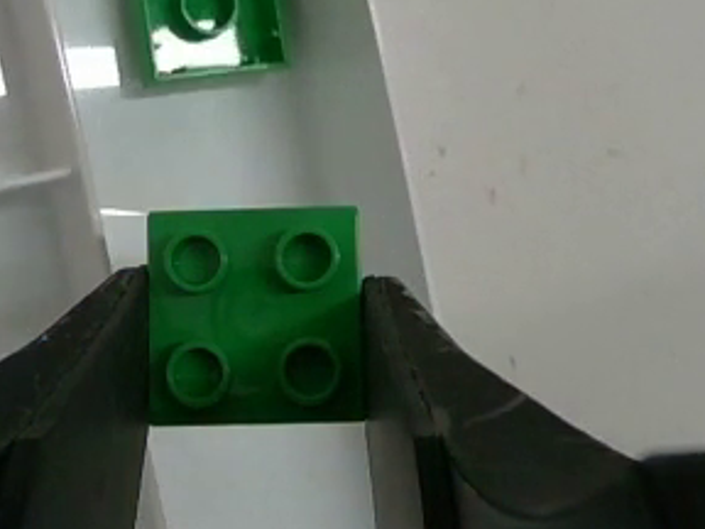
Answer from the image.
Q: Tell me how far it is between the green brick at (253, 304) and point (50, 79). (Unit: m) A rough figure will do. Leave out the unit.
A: 0.08
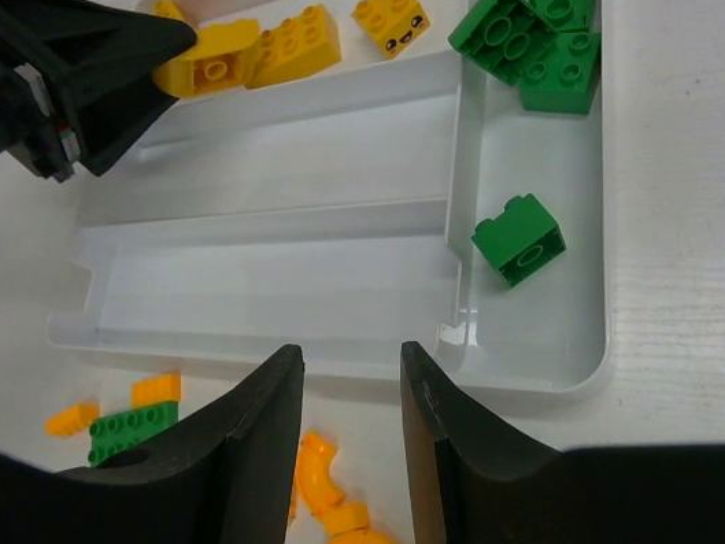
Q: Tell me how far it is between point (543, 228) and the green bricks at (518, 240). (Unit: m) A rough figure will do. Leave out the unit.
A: 0.01
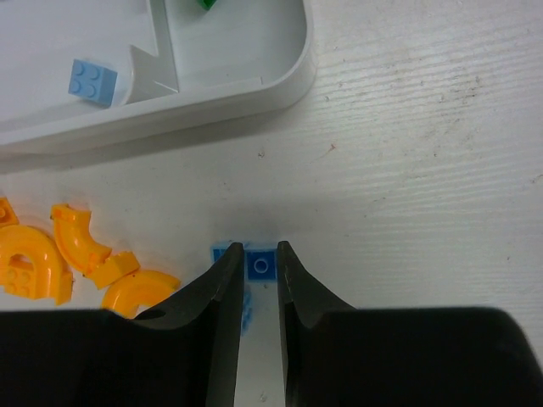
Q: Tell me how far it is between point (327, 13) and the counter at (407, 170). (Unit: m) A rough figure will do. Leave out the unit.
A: 0.08
